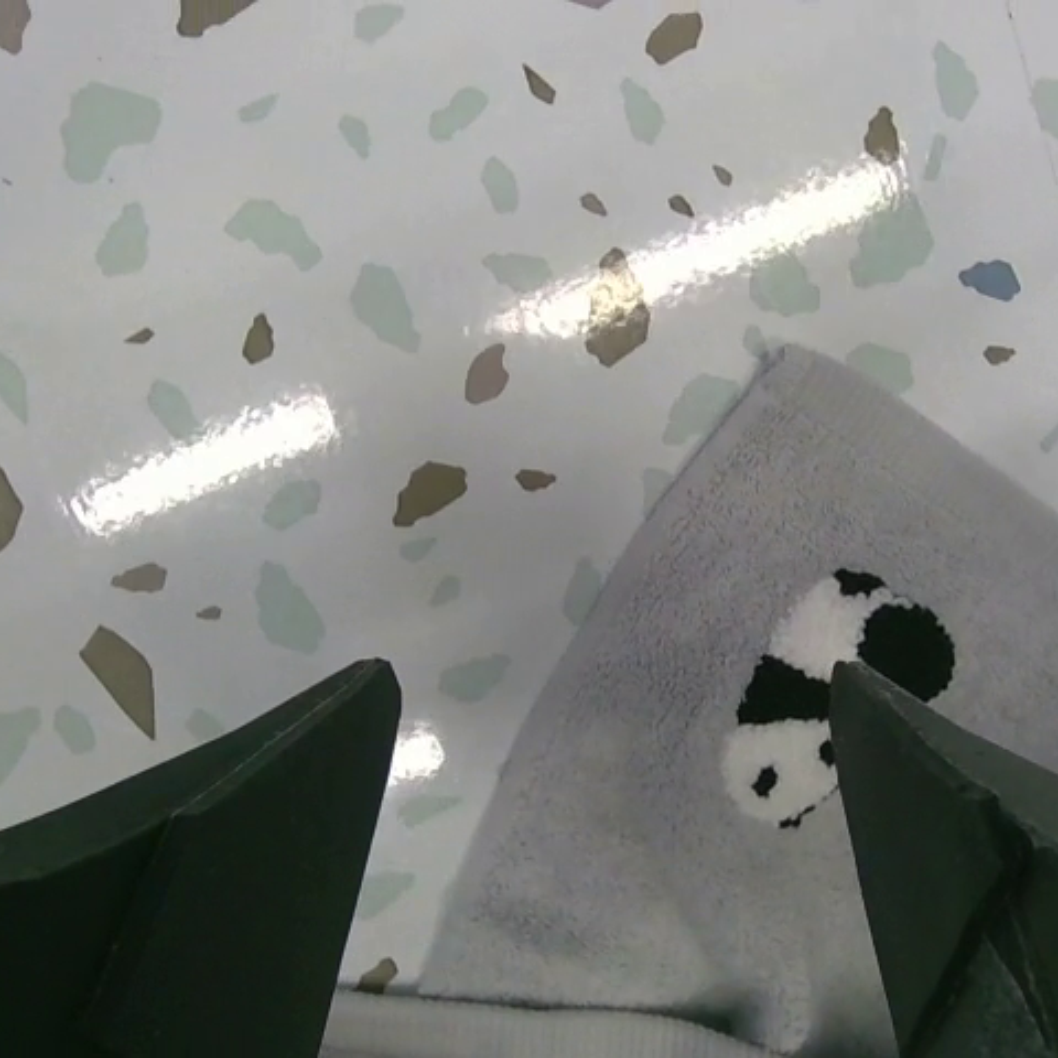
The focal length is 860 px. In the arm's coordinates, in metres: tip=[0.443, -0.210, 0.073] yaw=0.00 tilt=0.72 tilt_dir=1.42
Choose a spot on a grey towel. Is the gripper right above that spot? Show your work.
Grey towel: pixel (660, 869)
Where the gripper would land: (588, 606)
Error right in the image ~ 0.018 m
Error up in the image ~ -0.069 m
Image right, in the arm's axes = (cos(yaw), sin(yaw)) = (cos(0.00), sin(0.00)) = (1.000, 0.000)
Image up, in the arm's axes = (-sin(yaw), cos(yaw)) = (0.000, 1.000)
Move = error right * image right + error up * image up = 0.018 * (1.000, 0.000) + (-0.069) * (0.000, 1.000) = (0.018, -0.069) m
Goal = tip + move = (0.443, -0.210) + (0.018, -0.069) = (0.461, -0.279) m
Length of the move = sqrt(0.018**2 + (-0.069)**2) = 0.071 m
Lined up (within 0.02 m)? 0.071 >= 0.02, so no
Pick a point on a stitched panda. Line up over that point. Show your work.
Stitched panda: pixel (779, 759)
Where the gripper would land: (588, 606)
Error right in the image ~ 0.049 m
Error up in the image ~ -0.041 m
Image right, in the arm's axes = (cos(yaw), sin(yaw)) = (cos(0.00), sin(0.00)) = (1.000, 0.000)
Image up, in the arm's axes = (-sin(yaw), cos(yaw)) = (0.000, 1.000)
Move = error right * image right + error up * image up = 0.049 * (1.000, 0.000) + (-0.041) * (0.000, 1.000) = (0.049, -0.041) m
Goal = tip + move = (0.443, -0.210) + (0.049, -0.041) = (0.492, -0.251) m
Length of the move = sqrt(0.049**2 + (-0.041)**2) = 0.064 m
Lined up before the move (within 0.02 m)? 0.064 >= 0.02, so no
